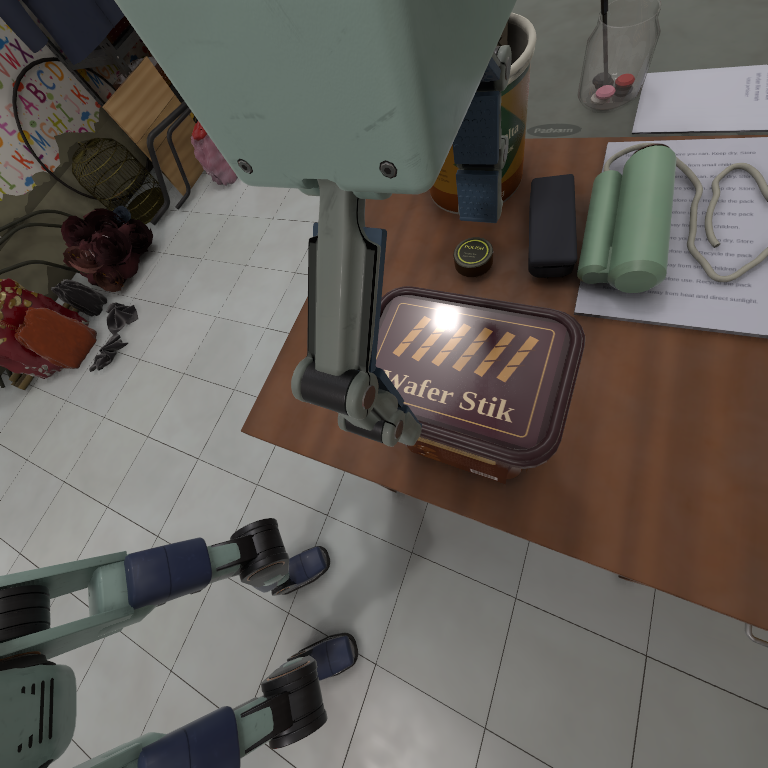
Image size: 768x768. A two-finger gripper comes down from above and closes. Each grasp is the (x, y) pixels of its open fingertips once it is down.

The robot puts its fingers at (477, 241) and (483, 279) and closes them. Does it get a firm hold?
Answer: Yes

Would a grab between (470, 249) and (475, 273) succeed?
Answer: No

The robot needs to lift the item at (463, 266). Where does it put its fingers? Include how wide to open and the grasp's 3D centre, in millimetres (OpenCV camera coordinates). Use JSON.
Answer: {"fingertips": [[447, 264], [500, 256]], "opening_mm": 73, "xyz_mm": [128, -175, 521]}

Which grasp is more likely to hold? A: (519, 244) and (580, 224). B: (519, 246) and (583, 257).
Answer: A

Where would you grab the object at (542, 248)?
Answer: [[524, 235], [577, 230]]

